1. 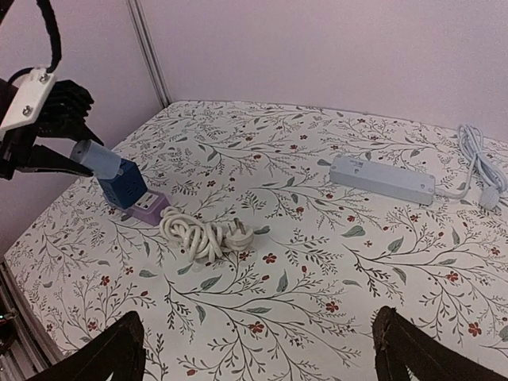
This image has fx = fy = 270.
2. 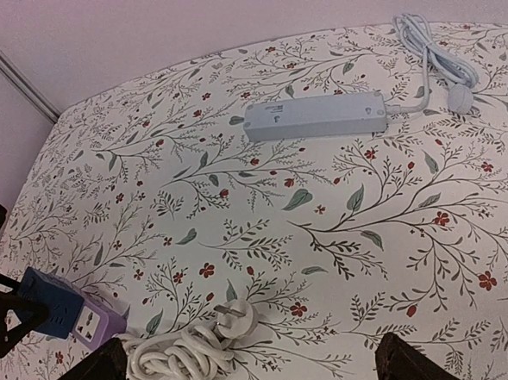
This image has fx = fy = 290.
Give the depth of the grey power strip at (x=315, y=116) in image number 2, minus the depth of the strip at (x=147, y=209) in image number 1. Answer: -9.8 cm
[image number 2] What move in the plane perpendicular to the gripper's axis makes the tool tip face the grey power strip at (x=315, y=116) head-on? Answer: Right 7.7 cm and up 4.5 cm
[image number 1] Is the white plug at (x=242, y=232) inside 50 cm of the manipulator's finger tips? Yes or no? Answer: Yes
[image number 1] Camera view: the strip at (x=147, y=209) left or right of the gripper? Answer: Left
